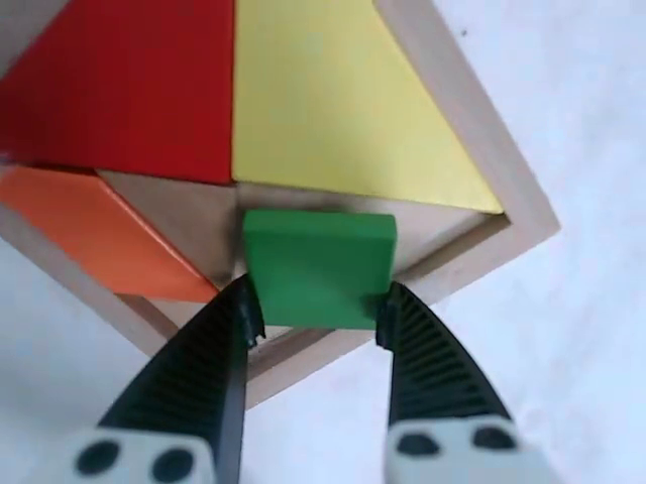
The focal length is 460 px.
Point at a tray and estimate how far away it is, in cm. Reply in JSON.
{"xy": [492, 151], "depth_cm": 11.6}
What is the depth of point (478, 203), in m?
0.123
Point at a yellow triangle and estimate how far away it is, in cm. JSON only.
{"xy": [333, 101], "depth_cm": 11.2}
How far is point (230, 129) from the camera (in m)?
0.114
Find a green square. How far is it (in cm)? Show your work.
Pixel: (318, 266)
Edge pixels: (248, 267), (391, 272)
Apparent span = √((391 - 248)² + (272 - 267)²) = 143 px
Physical span ≈ 3.8 cm
Distance = focal length · physical span / apparent span = 460 · 3.8 / 143 = 12.2 cm
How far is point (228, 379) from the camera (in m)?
0.093
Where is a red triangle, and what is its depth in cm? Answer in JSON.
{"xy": [132, 91], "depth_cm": 11.0}
